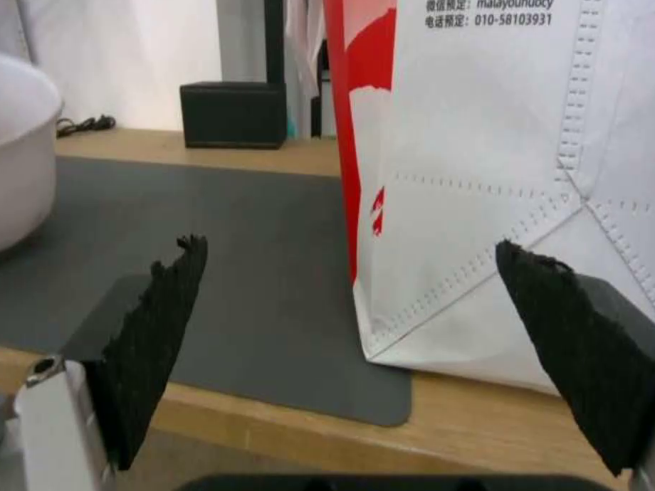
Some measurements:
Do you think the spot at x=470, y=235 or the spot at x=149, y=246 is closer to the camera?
The spot at x=470, y=235
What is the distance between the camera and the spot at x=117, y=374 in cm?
7.5 cm
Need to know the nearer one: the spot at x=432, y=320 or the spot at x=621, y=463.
The spot at x=621, y=463
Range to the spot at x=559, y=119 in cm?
17.1 cm
